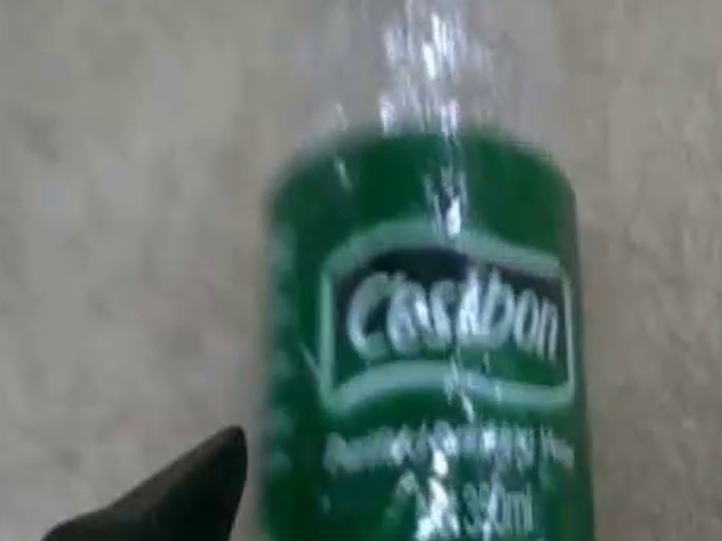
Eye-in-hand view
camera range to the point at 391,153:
13 cm
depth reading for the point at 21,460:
18 cm
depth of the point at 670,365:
15 cm
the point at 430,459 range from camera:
12 cm
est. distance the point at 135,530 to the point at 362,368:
4 cm
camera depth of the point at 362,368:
12 cm
